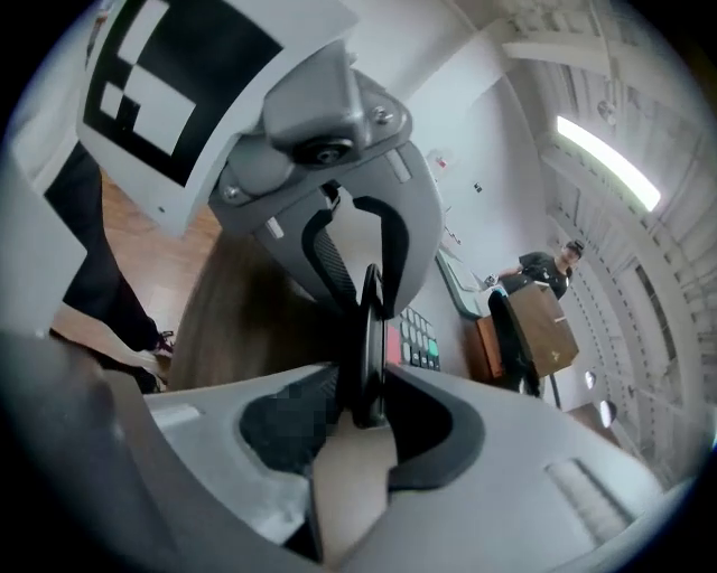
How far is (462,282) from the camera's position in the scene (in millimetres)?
439

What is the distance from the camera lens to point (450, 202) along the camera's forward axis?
2.529 m

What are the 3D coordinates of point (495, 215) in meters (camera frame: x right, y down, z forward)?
(2.623, -1.302, 2.734)

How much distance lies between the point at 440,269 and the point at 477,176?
2.829m

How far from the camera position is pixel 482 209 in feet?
8.663

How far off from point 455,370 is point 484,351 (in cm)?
18.4

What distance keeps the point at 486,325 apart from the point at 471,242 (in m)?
3.779

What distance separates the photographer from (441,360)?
0.230 metres

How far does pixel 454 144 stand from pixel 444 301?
2566 mm

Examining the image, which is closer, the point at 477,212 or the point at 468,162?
the point at 468,162

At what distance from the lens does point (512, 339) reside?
0.289 metres

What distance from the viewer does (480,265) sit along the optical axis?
4.137m

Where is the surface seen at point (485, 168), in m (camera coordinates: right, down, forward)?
(1.885, -1.738, 1.986)

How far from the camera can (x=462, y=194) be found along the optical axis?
2.397m

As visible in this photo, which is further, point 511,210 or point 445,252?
point 511,210

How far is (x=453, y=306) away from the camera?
0.351m

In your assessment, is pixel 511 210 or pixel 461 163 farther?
pixel 511 210

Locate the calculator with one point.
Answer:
(418, 336)
